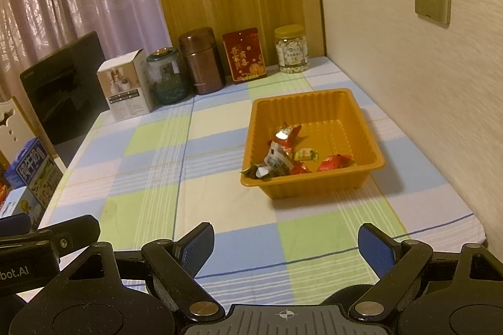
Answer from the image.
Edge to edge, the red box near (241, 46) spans 4.0 in.
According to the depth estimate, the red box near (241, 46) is 30.3 in from the camera.
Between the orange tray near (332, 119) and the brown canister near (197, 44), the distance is 17.6 in.
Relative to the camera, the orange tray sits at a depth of 24.0 in.
